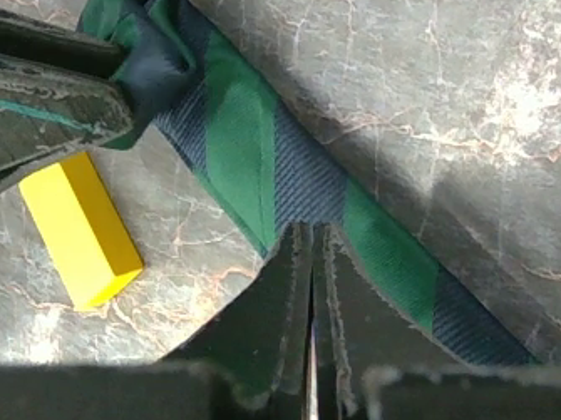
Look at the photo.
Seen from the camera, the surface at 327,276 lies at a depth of 11.1 cm.
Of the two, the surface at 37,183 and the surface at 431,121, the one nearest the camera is the surface at 431,121.
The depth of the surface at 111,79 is 18.2 cm.
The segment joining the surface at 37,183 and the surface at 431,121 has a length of 14.2 cm.
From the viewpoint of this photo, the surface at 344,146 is 18.3 cm away.
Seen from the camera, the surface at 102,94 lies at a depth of 17.1 cm.
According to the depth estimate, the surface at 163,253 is 23.3 cm from the camera.
